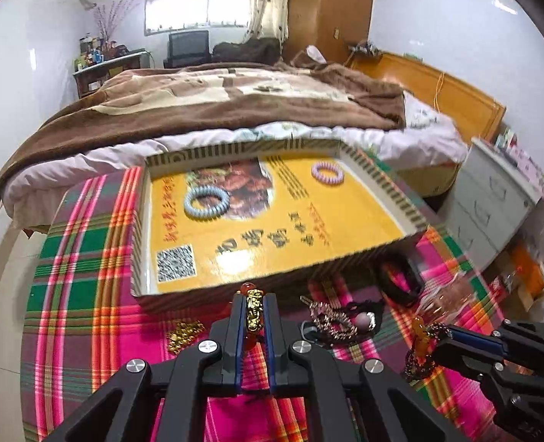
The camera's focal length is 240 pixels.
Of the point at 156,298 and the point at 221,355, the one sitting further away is the point at 156,298.
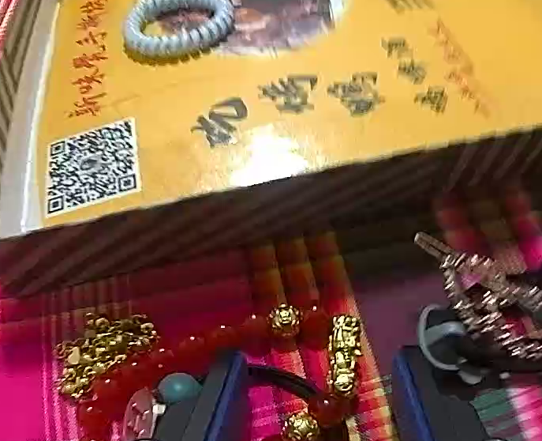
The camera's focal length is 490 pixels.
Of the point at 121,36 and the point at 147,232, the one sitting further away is the point at 121,36.
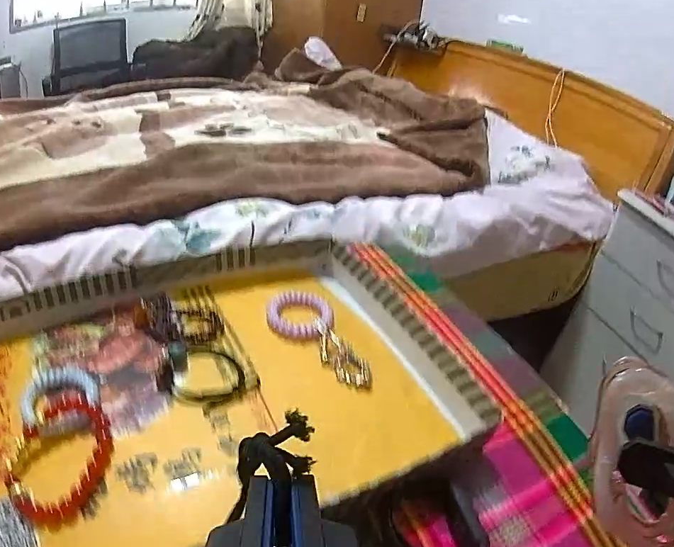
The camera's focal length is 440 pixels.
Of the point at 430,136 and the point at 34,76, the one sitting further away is the point at 34,76.
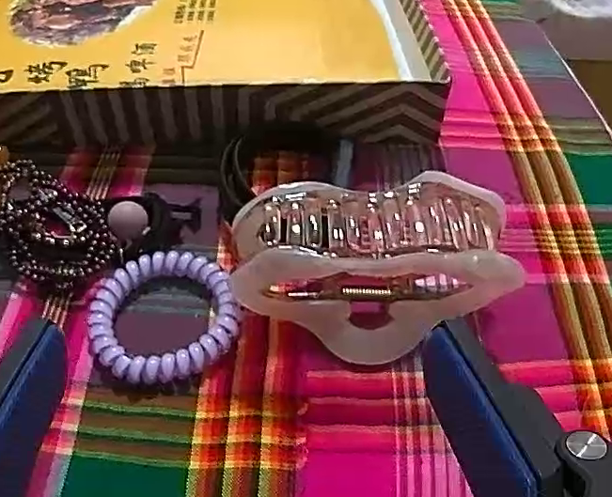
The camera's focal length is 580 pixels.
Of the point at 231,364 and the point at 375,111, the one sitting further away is the point at 375,111.
